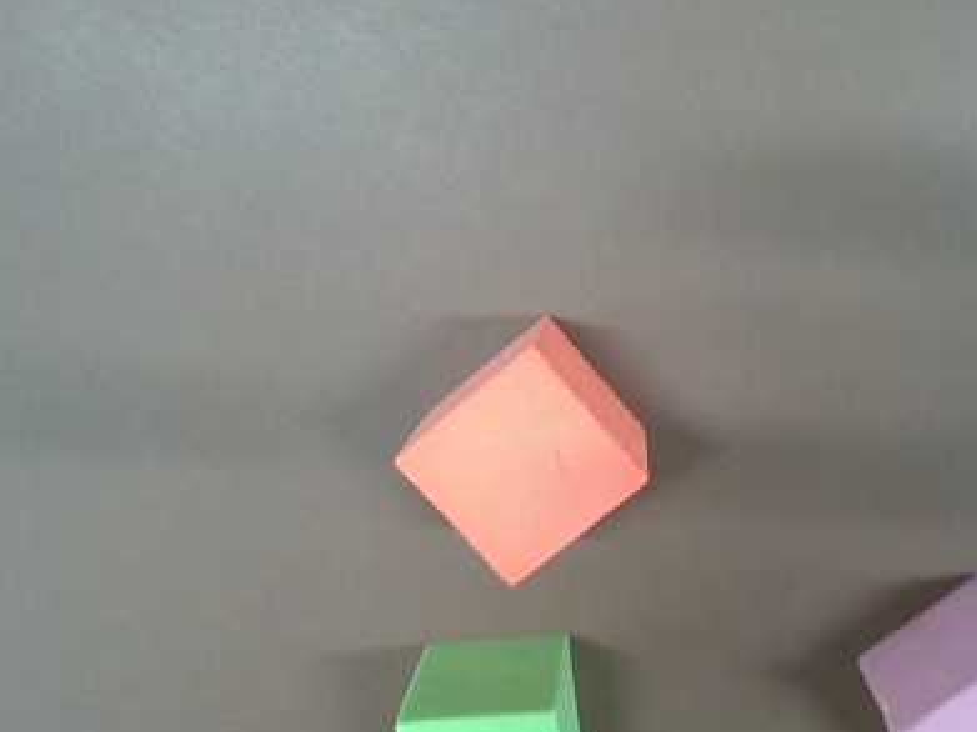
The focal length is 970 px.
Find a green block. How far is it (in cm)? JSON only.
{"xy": [488, 725], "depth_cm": 35.7}
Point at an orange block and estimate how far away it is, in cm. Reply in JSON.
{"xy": [528, 455], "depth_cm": 32.0}
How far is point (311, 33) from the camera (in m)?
0.330
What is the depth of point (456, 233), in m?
0.353
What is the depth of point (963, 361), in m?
0.369
